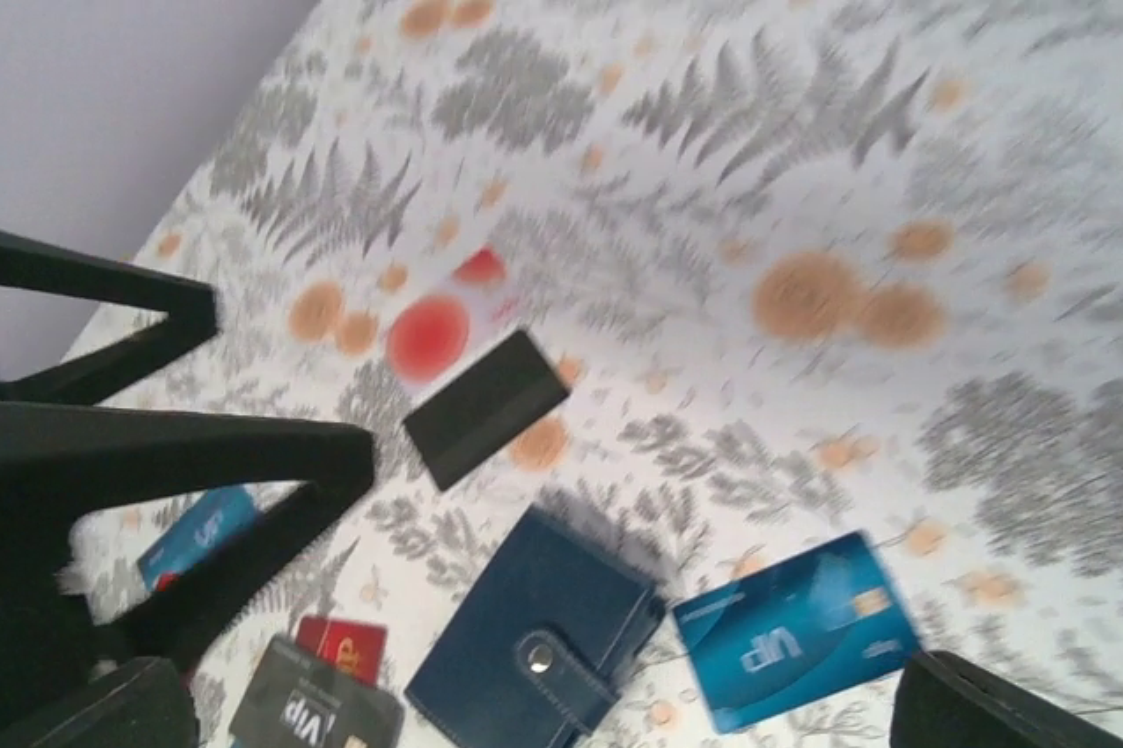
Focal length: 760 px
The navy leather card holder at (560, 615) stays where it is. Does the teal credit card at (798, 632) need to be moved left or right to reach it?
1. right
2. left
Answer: 2
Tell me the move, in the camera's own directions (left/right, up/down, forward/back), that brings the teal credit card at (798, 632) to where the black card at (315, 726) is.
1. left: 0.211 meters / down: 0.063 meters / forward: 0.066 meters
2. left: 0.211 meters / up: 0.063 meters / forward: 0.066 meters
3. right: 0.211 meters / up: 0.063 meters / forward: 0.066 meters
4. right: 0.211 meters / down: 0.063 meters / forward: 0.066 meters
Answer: 1
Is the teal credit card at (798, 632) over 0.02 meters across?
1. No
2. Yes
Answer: 2
